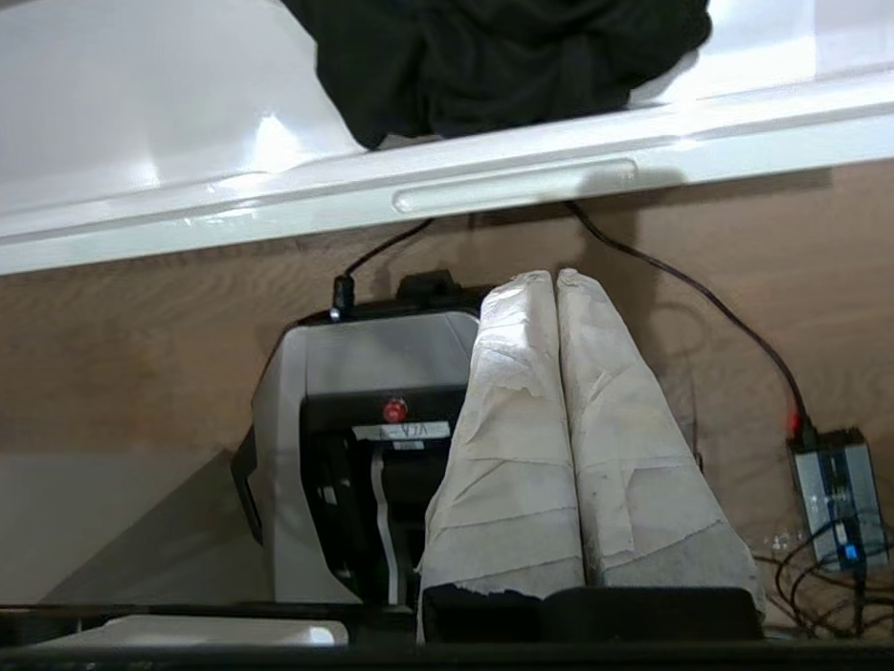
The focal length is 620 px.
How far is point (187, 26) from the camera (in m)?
0.505
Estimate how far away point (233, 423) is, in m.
1.124
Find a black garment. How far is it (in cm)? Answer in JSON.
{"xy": [452, 56], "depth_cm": 36.5}
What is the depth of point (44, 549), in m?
0.921
